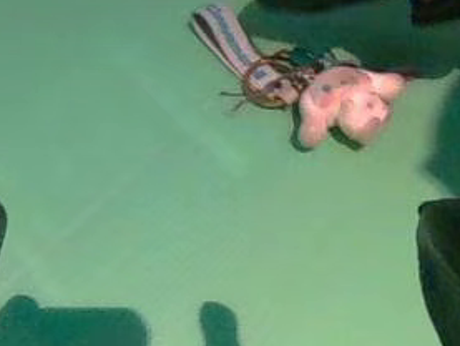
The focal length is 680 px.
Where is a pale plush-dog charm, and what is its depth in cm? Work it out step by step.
Pixel: (349, 98)
Edges: (299, 105), (390, 109)
Apparent size = √((390 - 299)² + (109 - 105)²) = 91 px
Physical size ≈ 3.9 cm
Depth = focal length × physical size / apparent size = 680 × 3.9 / 91 = 29.1 cm
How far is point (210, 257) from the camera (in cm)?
27.6
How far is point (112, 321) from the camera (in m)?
0.259
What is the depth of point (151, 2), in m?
0.349
